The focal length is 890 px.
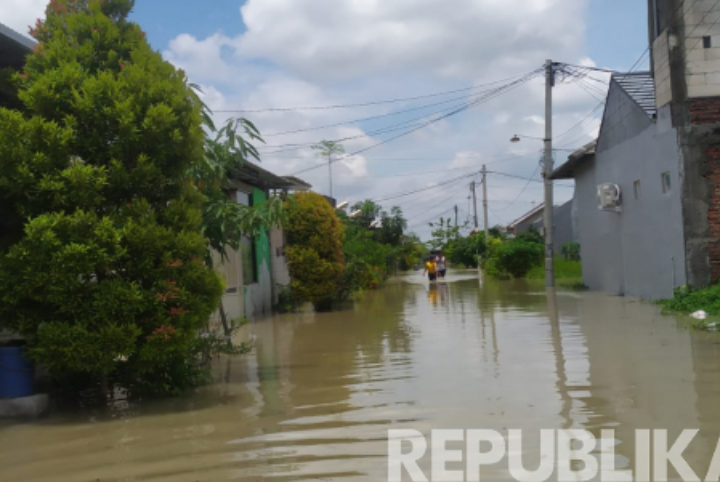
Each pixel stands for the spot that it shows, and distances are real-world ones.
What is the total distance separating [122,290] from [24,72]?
2.39 m

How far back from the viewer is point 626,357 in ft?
35.6

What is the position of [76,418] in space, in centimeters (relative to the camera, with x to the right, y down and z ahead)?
(-262, 164, 805)

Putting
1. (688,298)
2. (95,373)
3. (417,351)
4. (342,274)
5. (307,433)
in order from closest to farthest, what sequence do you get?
(307,433)
(95,373)
(417,351)
(688,298)
(342,274)

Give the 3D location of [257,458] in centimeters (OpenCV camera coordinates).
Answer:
(-74, 156, 632)

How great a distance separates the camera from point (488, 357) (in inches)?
453

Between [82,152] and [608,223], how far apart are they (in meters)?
17.7

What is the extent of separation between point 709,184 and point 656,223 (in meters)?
2.24

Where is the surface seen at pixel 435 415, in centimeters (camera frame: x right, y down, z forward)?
(64, 150, 769)

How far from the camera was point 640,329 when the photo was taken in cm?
1408

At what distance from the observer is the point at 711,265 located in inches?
655

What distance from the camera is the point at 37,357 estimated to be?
7935 mm

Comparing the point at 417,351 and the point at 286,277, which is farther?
the point at 286,277

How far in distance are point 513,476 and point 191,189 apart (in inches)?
177

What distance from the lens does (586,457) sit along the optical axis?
6.05 metres

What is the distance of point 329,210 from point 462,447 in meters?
17.7

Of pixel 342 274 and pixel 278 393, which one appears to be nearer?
pixel 278 393

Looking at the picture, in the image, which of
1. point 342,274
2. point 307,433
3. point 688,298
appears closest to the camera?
point 307,433

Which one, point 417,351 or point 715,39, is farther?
point 715,39

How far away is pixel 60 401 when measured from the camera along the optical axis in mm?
8927

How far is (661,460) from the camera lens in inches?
231

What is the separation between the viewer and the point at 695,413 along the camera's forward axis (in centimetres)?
729

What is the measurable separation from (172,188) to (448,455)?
3.88 metres
